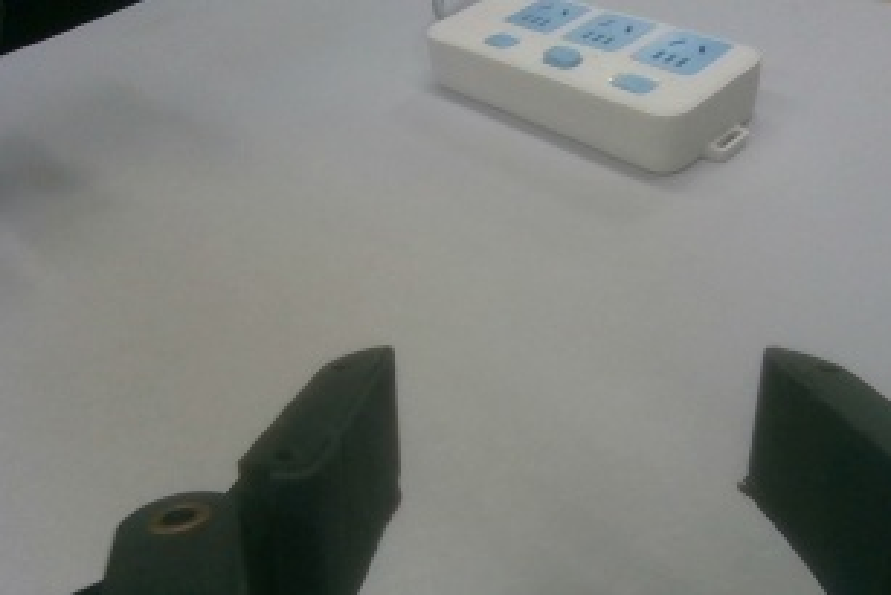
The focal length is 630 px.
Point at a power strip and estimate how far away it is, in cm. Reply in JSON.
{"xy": [596, 65], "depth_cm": 28.4}
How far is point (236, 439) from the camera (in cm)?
20.9
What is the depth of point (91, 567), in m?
0.18
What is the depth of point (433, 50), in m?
0.33
